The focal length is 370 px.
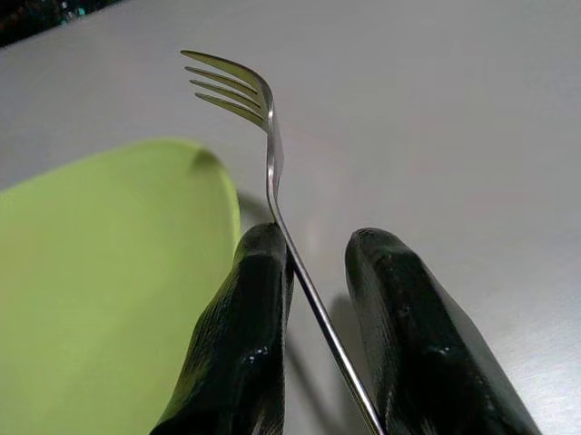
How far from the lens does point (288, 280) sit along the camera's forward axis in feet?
0.275

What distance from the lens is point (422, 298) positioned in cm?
6.5

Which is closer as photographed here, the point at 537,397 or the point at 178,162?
the point at 537,397

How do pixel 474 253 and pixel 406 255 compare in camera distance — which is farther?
pixel 474 253

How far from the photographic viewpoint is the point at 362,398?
78 mm

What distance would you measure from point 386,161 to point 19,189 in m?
0.185

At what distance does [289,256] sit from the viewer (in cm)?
9.0

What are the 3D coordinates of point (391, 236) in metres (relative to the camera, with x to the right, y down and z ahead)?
(0.024, 0.005, 0.090)

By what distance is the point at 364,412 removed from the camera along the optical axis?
0.248ft

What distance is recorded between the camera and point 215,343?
0.204ft

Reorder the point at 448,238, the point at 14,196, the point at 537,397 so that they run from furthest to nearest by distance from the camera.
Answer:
the point at 14,196 > the point at 448,238 > the point at 537,397

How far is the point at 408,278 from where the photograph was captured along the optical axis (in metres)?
0.070

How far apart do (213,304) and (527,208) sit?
0.345 feet

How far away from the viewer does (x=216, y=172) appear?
12.4 centimetres

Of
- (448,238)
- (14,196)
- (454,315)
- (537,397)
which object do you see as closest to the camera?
(454,315)

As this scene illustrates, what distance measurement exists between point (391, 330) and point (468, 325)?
0.013 metres

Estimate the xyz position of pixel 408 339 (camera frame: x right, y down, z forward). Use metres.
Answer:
(0.019, 0.021, 0.061)

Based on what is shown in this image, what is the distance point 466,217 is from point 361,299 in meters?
0.059

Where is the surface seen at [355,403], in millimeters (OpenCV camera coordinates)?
(16, 47, 92)

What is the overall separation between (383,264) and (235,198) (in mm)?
62

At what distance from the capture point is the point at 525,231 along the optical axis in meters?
0.115
